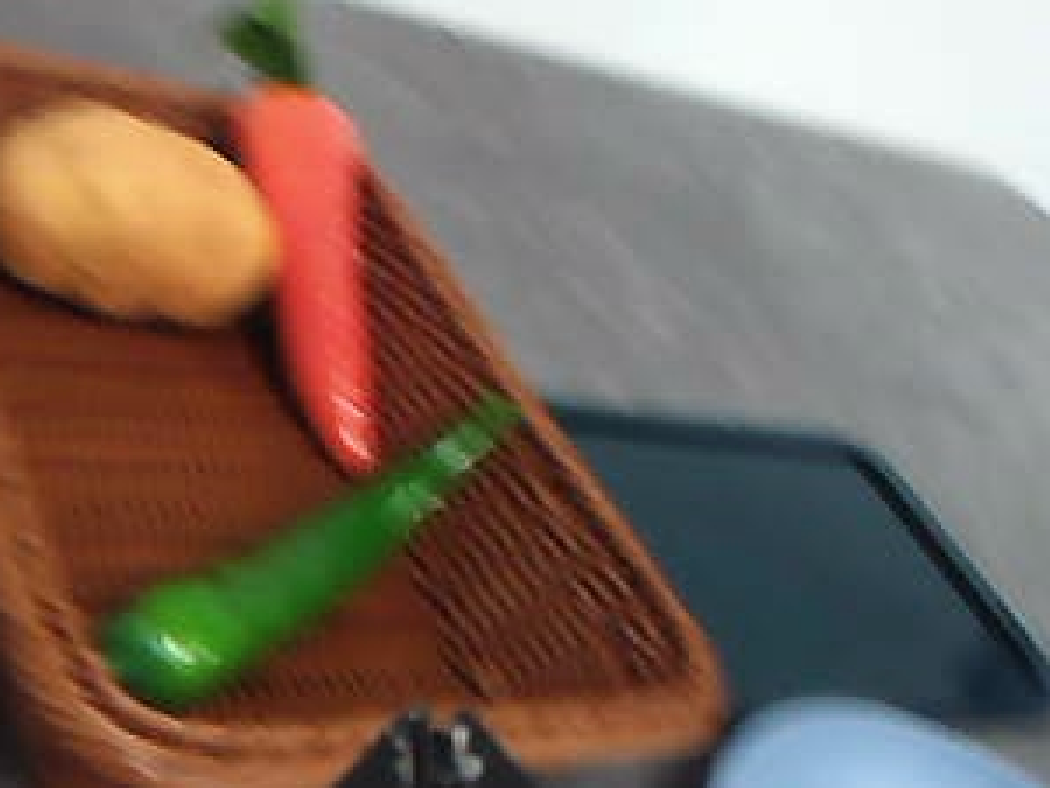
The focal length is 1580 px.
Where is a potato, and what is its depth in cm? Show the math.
Location: (124, 211)
Opposite edges: (90, 309), (159, 125)
Size in the image = √((159 - 90)² + (309 - 125)²) = 197 px
True size ≈ 6.0 cm
Distance = focal length · true size / size in the image = 1580 · 6.0 / 197 = 48.1 cm
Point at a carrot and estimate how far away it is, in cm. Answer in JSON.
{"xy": [313, 236], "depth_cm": 51.4}
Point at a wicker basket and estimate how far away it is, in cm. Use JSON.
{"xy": [64, 660], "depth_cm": 32.1}
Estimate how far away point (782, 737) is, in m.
0.496
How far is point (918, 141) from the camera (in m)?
1.139
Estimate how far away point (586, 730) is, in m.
0.380
